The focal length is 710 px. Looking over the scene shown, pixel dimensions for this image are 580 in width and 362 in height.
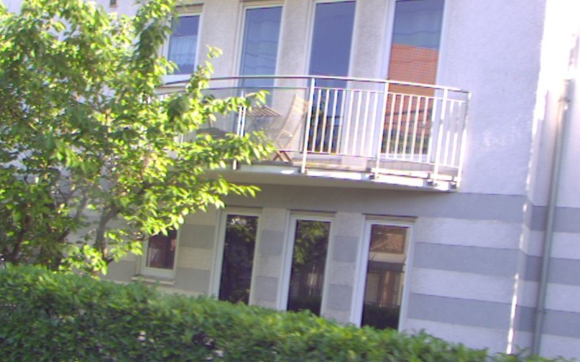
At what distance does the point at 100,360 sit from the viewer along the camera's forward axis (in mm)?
5380

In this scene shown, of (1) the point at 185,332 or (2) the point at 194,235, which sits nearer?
(1) the point at 185,332

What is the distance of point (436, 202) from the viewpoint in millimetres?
8735

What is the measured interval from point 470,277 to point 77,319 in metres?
4.87

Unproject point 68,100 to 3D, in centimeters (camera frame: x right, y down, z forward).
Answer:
(-219, -76, 711)

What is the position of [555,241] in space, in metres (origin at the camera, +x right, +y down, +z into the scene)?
(3.22, 0.72, 8.83)

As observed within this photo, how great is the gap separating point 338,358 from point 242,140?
14.8 ft

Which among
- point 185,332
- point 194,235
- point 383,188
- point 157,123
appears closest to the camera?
point 185,332

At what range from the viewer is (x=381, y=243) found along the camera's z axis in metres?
9.00

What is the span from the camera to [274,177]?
908 cm

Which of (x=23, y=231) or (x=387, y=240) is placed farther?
(x=387, y=240)

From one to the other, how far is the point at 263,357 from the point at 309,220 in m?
4.85

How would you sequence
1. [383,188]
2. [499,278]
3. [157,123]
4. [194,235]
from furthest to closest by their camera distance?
[194,235]
[383,188]
[499,278]
[157,123]

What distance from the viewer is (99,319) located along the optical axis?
5.34m

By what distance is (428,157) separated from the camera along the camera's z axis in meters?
8.96

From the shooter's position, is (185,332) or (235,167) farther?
(235,167)

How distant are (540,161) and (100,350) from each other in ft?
19.7

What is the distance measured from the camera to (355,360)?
177 inches

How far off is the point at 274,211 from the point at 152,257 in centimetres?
205

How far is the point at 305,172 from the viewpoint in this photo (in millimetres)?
8727

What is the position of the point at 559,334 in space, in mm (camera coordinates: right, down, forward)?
(3262, 1788, 8619)

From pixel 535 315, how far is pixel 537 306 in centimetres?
11

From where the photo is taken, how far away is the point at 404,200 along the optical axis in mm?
8897
